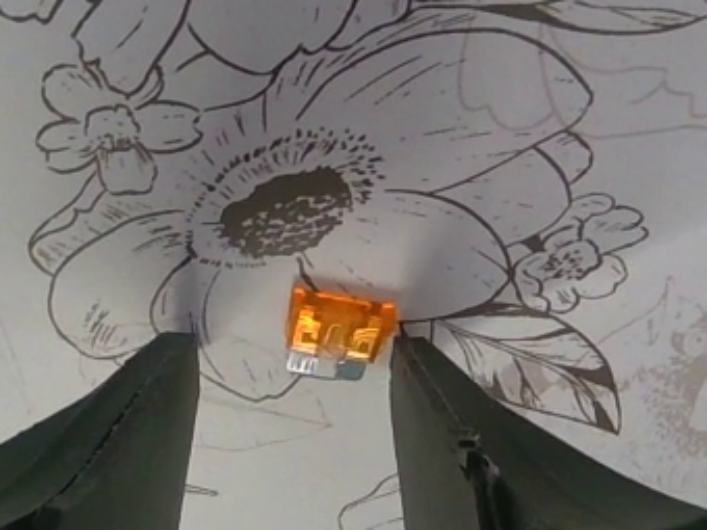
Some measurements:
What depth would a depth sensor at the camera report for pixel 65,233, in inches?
5 inches
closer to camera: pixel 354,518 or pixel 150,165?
Pixel 150,165
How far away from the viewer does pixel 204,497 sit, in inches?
7 inches
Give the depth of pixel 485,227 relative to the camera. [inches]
5 inches
